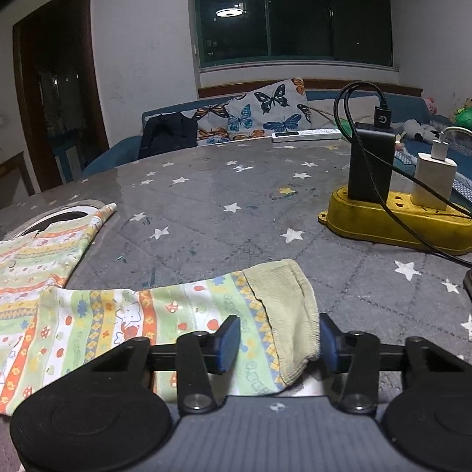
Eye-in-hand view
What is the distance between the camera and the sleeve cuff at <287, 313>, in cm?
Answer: 16.3
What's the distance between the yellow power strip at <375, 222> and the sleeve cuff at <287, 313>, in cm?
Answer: 11.5
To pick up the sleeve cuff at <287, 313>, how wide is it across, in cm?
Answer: 3.0
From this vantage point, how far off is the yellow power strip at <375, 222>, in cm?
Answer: 22.1
